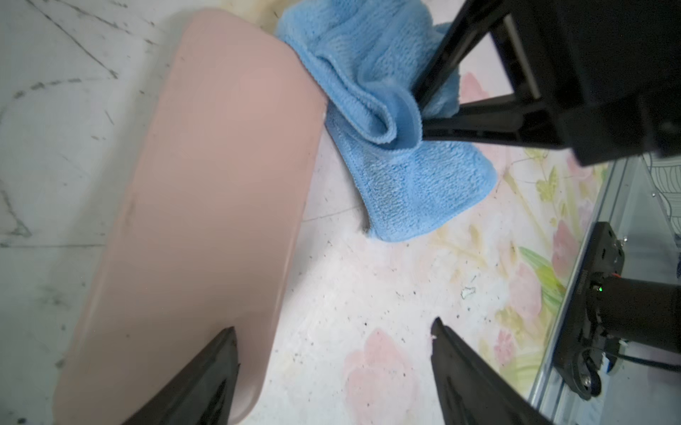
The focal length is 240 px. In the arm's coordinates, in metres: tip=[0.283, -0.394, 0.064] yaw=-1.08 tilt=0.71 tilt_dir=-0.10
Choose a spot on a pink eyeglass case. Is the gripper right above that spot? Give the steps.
Pink eyeglass case: at (202, 221)
Going straight down, the gripper lands at: (299, 308)
Gap right in the picture ~ -0.051 m
Gap up in the picture ~ 0.045 m
Picture right, in the arm's axes = (cos(yaw), sin(yaw)) = (cos(-1.08), sin(-1.08)) = (0.471, -0.882)
Picture up, in the arm's axes = (-sin(yaw), cos(yaw)) = (0.882, 0.471)
Move = gap right * picture right + gap up * picture up = -0.051 * (0.471, -0.882) + 0.045 * (0.882, 0.471) = (0.016, 0.066) m
Target = tip + move = (0.283, -0.394) + (0.016, 0.066) = (0.299, -0.328) m
Distance to move = sqrt(0.016**2 + 0.066**2) = 0.068 m
Lined up (within 0.02 m)? 0.068 >= 0.02, so no
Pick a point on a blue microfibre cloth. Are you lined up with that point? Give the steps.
Blue microfibre cloth: at (405, 183)
Going straight down, the gripper lands at: (299, 308)
Gap right in the picture ~ 0.057 m
Gap up in the picture ~ 0.069 m
Picture right, in the arm's axes = (cos(yaw), sin(yaw)) = (cos(-1.08), sin(-1.08)) = (0.471, -0.882)
Picture up, in the arm's axes = (-sin(yaw), cos(yaw)) = (0.882, 0.471)
Move = gap right * picture right + gap up * picture up = 0.057 * (0.471, -0.882) + 0.069 * (0.882, 0.471) = (0.088, -0.018) m
Target = tip + move = (0.283, -0.394) + (0.088, -0.018) = (0.371, -0.412) m
Distance to move = sqrt(0.088**2 + (-0.018)**2) = 0.090 m
Lined up (within 0.02 m)? 0.090 >= 0.02, so no
